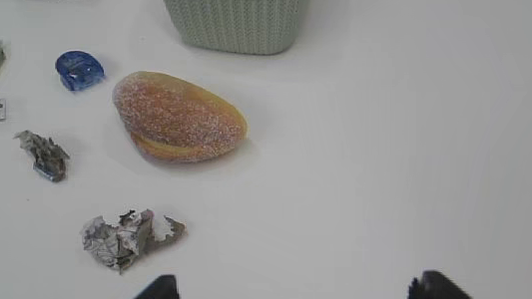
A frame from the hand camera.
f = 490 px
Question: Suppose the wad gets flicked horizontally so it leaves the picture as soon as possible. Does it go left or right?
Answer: Left

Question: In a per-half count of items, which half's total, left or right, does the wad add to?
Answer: Left

